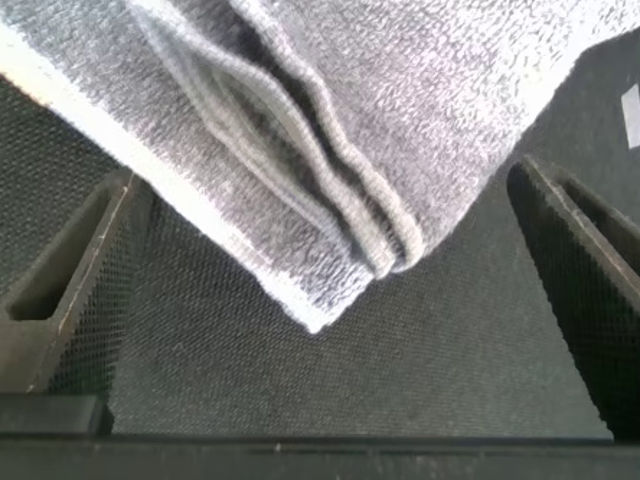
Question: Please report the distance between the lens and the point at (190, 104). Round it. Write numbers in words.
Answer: four inches

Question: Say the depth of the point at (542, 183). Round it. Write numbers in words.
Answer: four inches

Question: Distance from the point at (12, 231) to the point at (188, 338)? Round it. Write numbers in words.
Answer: two inches

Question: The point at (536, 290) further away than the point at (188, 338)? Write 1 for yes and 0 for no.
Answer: 1

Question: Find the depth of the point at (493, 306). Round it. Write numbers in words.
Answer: eight inches

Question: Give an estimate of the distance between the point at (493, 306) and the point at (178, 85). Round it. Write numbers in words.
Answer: six inches

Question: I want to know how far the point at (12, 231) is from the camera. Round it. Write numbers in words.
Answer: four inches

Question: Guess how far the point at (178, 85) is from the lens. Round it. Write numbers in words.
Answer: four inches

